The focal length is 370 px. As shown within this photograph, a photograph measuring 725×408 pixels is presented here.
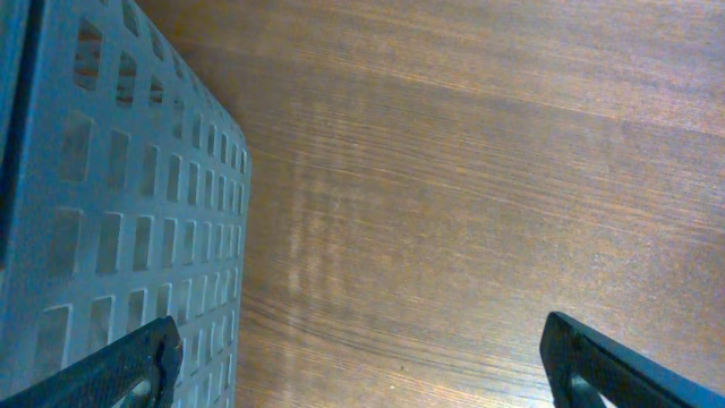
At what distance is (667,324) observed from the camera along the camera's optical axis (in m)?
0.328

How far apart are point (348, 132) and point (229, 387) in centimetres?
26.9

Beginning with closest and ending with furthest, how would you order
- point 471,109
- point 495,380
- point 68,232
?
point 68,232 → point 495,380 → point 471,109

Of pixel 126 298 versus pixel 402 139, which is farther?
pixel 402 139

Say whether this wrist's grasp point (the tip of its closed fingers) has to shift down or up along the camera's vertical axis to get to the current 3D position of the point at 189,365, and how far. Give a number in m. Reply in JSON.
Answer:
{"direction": "down", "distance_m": 0.071}

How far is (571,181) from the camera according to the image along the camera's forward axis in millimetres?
350

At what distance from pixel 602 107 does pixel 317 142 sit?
0.282m

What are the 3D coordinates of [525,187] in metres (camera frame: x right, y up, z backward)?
(0.155, 0.017, -0.354)

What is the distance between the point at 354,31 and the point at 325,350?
12.92 inches

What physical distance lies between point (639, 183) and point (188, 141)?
387 mm

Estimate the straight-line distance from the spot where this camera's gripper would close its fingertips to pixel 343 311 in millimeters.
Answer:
272

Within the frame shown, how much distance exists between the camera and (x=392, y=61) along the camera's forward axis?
381mm

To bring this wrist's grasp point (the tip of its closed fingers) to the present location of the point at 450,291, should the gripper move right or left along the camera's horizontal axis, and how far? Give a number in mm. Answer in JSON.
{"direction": "right", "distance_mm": 83}

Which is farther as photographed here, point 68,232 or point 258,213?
point 258,213

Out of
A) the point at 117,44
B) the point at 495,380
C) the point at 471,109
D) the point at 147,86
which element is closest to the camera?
the point at 117,44

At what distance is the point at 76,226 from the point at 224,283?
0.187 meters

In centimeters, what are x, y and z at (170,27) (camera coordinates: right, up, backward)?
(-21.9, 20.0, -41.1)

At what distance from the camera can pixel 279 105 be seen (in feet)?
1.272

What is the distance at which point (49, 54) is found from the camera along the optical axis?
119 millimetres

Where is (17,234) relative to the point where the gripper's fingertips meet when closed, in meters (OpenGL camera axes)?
(-0.104, 0.025, -0.015)

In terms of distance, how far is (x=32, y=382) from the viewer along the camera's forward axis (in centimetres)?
12.0

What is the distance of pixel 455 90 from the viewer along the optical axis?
37.1cm

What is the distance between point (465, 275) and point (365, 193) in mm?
125

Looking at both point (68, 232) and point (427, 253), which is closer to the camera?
point (68, 232)

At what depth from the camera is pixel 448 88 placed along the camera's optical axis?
1.221ft

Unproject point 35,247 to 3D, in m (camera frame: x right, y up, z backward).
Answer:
(-0.106, -0.014, -0.117)

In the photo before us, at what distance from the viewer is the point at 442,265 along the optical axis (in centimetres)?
35.3
